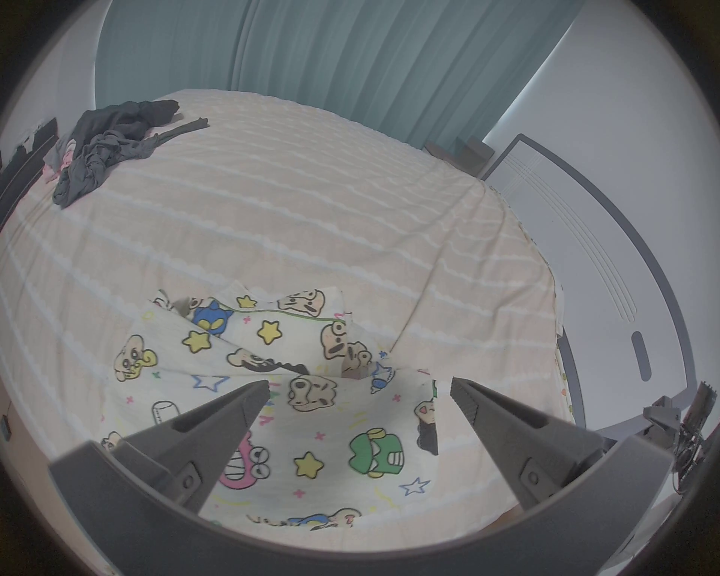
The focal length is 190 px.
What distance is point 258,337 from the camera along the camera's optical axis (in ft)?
0.54

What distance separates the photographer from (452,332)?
0.30 m

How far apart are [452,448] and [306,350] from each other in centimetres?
23.2

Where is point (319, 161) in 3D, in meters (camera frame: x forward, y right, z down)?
(0.438, -0.104, -0.325)

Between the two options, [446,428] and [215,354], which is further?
[446,428]

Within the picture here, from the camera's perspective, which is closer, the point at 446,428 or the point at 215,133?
the point at 446,428

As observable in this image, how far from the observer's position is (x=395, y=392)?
6.87 inches

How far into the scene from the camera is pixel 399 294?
29.6cm

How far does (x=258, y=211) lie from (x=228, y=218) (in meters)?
0.05

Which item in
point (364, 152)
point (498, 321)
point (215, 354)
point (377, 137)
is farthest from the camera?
point (377, 137)

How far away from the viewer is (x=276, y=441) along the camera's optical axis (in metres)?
0.12

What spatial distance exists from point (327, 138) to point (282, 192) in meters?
0.40

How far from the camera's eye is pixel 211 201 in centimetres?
25.2

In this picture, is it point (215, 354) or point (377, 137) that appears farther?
point (377, 137)

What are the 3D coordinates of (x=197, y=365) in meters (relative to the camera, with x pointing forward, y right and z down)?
(0.118, -0.127, 0.061)

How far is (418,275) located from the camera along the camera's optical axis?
33.5 cm

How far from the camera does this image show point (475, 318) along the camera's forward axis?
1.104ft

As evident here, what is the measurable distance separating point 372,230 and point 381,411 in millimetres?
296

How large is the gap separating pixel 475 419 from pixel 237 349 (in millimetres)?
175

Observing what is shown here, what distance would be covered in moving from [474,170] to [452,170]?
57.2cm

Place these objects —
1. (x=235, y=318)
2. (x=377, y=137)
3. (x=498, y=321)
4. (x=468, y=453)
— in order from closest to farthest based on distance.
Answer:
(x=235, y=318)
(x=468, y=453)
(x=498, y=321)
(x=377, y=137)

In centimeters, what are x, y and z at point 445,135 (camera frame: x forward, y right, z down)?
(115.7, 64.8, -114.9)

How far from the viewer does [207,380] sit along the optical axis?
117mm
